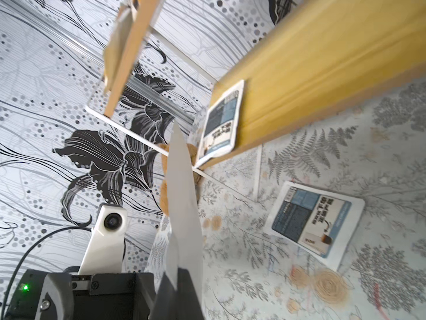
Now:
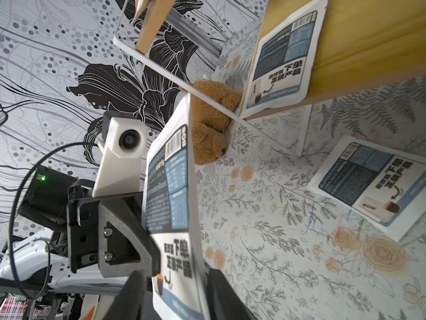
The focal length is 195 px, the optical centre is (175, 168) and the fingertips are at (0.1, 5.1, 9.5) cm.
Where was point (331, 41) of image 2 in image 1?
[248, 109]
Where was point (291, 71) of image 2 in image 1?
[225, 130]
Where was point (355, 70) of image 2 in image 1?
[261, 127]
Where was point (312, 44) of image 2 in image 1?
[236, 111]
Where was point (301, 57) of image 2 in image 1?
[230, 120]
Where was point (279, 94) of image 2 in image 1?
[218, 147]
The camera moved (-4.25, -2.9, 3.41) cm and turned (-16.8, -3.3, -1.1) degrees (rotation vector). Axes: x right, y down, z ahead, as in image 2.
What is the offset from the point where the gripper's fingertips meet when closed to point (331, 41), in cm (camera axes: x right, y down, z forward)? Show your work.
In image 1: (248, 109)
Lens distortion: small
Corrected for the turn = (248, 109) rotated by (16.8, 3.3, 1.1) degrees = (275, 37)
Disparity in x = 275 - 331 = -56 px
Pixels from centre = 275 - 175 = 100 px
Depth = (focal length * move right - pixels from centre * move ahead) / disparity = (195 * (-4.25) - 100 * 3.41) / (-56) = (-828.75 - 341) / (-56) = -1169.75 / (-56) = 20.9 cm
Right of the camera ≈ 16.7 cm
Down from the camera ≈ -12.7 cm
From the fingertips = (right, down, depth) - fingertips = (16.7, -12.7, 20.9) - (0.1, 5.1, 9.5) = (16.6, -17.8, 11.4) cm
Between the fingers? no
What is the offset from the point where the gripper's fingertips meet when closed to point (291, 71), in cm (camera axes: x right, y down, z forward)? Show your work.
In image 1: (225, 130)
Lens distortion: small
Corrected for the turn = (225, 130) rotated by (16.8, 3.3, 1.1) degrees = (245, 65)
Disparity in x = 245 - 291 = -46 px
Pixels from centre = 245 - 175 = 70 px
Depth = (focal length * move right - pixels from centre * move ahead) / disparity = (195 * (-4.25) - 70 * 3.41) / (-46) = (-828.75 - 238.7) / (-46) = -1067.45 / (-46) = 23.2 cm
Right of the camera ≈ 13.8 cm
Down from the camera ≈ -10.8 cm
From the fingertips = (right, down, depth) - fingertips = (13.8, -10.8, 23.2) - (0.1, 5.1, 9.5) = (13.7, -15.9, 13.7) cm
Between the fingers? no
